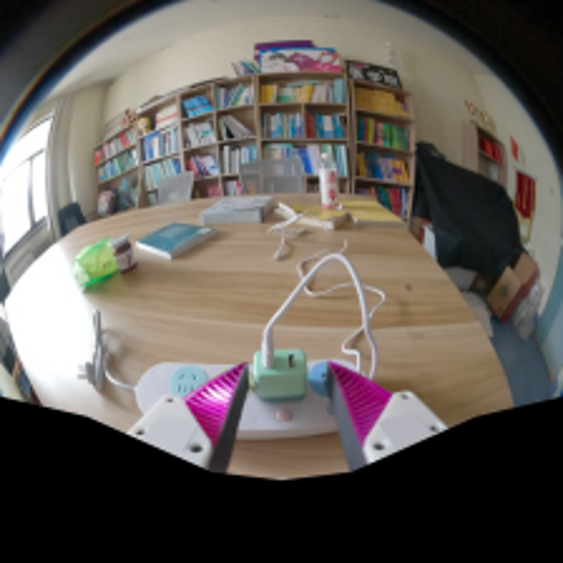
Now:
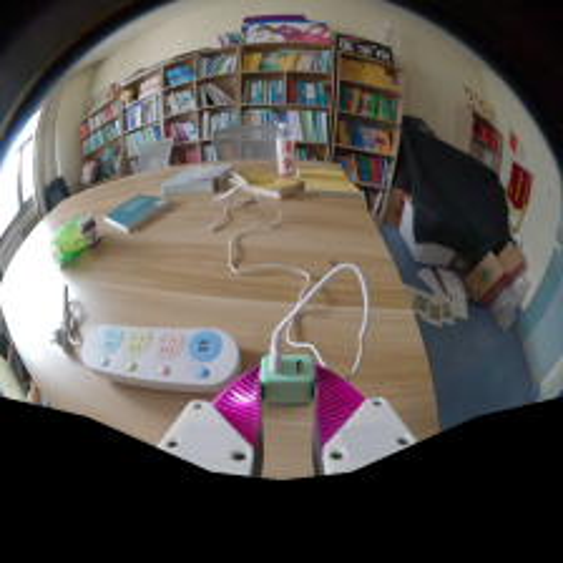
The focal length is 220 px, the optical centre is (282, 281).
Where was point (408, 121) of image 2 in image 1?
[421, 148]
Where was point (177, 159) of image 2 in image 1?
[198, 194]
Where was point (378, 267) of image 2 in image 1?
[443, 288]
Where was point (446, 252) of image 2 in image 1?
[468, 274]
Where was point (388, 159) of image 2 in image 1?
[405, 189]
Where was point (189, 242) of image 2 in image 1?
[253, 271]
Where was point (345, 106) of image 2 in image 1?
[362, 138]
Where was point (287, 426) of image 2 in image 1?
hidden
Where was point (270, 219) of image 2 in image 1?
[335, 248]
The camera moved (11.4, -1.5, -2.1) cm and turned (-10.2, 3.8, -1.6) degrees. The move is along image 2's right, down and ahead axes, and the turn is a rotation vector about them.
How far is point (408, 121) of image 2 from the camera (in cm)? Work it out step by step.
Same point in image 1: (421, 148)
Lens distortion: too large to triangulate
Depth by eye ≈ 131.2 cm
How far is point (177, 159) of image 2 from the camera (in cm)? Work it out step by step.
Same point in image 1: (198, 194)
Lens distortion: too large to triangulate
Depth by eye ≈ 186.9 cm
